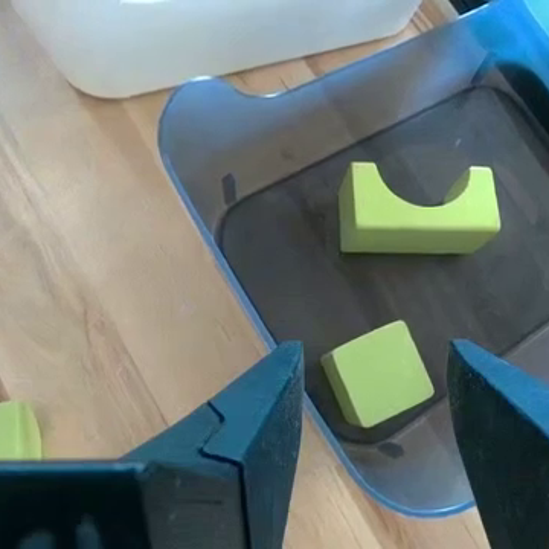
The green block at pixel [377, 375] is how far from the camera in cm? Answer in JSON.
Answer:
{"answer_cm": 17.8}
How wide do my fingers need to spread to hold the green block at pixel [377, 375] in cm? Answer in JSON.
Answer:
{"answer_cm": 3.4}
